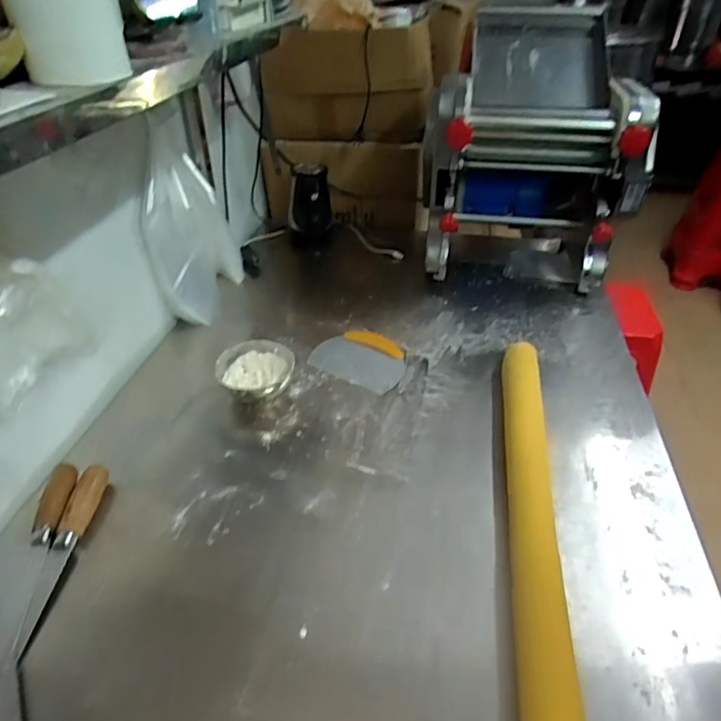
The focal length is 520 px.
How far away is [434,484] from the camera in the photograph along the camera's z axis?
2.126 ft

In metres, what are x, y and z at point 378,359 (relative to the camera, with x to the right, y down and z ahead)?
(0.030, -0.002, 0.867)

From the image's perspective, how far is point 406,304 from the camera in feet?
3.460

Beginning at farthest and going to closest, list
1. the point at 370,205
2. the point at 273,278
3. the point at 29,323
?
the point at 370,205 > the point at 273,278 > the point at 29,323

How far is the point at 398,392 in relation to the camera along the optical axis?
2.603 ft

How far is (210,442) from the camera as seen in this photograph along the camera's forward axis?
2.792 feet

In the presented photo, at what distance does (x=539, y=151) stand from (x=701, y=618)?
75.6cm

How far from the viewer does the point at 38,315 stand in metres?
0.583

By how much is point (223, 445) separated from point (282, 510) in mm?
271

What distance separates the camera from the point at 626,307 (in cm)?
145.0

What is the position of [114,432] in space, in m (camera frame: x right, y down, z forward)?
(-0.375, 0.110, 0.794)

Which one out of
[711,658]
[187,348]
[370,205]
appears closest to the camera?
[711,658]

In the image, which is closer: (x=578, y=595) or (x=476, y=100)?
(x=578, y=595)

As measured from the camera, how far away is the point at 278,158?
51.06 inches

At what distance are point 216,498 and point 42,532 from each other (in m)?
0.190

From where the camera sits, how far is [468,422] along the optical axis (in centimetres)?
74.7

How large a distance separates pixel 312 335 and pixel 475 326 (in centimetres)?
30.1

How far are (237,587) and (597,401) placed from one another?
22.21 inches

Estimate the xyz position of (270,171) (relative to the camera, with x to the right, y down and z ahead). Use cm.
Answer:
(-22.9, -48.4, 133.4)

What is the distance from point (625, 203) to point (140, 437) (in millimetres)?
897

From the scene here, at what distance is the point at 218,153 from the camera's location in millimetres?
1190

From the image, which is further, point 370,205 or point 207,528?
point 370,205

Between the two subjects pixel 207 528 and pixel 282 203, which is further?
pixel 282 203
